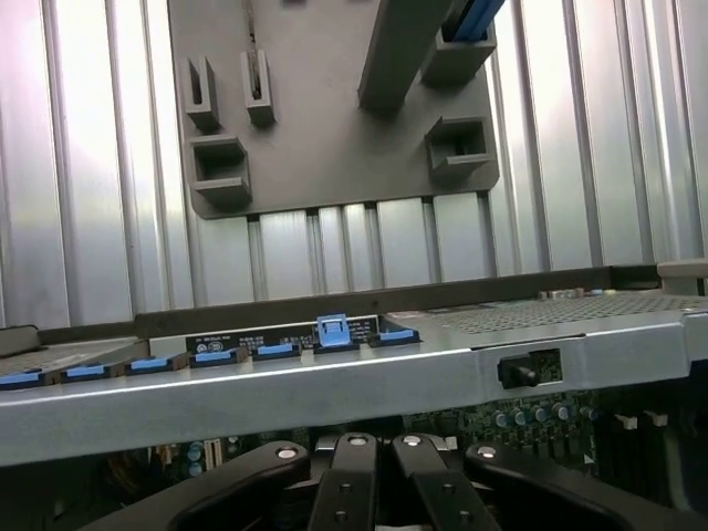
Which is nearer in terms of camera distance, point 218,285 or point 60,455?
point 60,455

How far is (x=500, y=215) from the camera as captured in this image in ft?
0.998

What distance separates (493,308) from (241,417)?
0.175 metres

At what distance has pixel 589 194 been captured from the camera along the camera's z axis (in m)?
0.310

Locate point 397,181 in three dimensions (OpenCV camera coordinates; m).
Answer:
(0.030, -0.060, 0.295)

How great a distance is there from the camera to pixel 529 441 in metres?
0.278

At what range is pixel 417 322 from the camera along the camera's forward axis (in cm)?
21.1

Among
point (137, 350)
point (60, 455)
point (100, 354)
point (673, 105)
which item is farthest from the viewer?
point (673, 105)

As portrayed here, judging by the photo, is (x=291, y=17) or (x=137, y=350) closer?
(x=137, y=350)

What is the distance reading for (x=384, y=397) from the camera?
0.124 m

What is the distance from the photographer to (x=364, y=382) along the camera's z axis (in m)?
0.124

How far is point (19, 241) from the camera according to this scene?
0.279 m

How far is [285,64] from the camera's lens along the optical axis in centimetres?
29.1

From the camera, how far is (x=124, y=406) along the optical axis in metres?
0.118

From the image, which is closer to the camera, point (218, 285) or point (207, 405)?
point (207, 405)

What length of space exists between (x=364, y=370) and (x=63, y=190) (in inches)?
10.32

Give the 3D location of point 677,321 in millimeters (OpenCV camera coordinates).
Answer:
(102, 16, 135)

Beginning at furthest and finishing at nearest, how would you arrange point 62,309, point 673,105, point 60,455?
point 673,105, point 62,309, point 60,455

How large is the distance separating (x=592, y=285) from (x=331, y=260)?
0.175 meters

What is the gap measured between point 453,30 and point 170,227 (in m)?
0.214

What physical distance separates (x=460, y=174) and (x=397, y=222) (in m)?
0.052

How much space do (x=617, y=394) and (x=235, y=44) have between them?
0.343 m

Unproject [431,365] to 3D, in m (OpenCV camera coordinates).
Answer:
(0.023, 0.027, 0.126)
